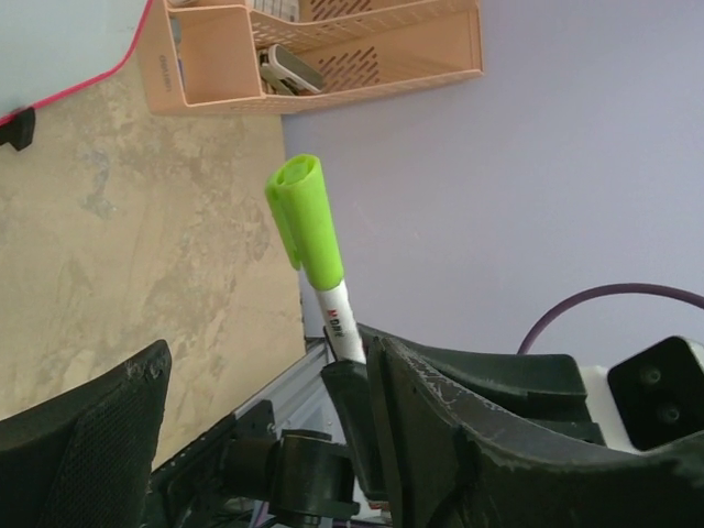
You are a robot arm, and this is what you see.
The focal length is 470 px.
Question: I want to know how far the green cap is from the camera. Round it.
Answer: 11 centimetres

